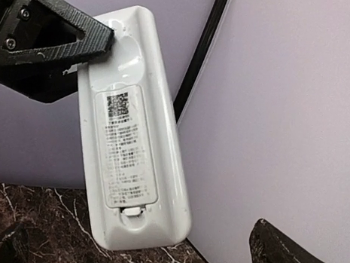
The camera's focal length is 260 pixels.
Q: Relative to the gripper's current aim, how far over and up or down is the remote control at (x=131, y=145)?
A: Depth aside, aligning with the remote control at (x=131, y=145) needs a move of 0.4 centimetres to the left and 2.1 centimetres up.
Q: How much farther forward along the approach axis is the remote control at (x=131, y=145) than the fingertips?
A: In the pointing direction, the distance still to close between the jaws and the remote control at (x=131, y=145) is 3.7 centimetres.
